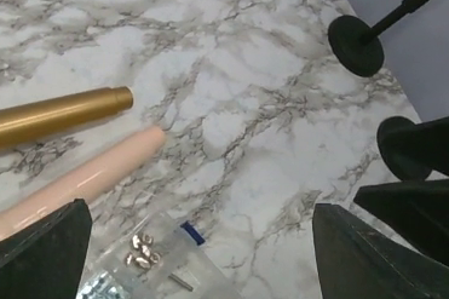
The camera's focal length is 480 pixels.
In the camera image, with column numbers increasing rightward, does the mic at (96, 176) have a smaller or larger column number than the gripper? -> smaller
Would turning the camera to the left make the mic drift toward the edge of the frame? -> no
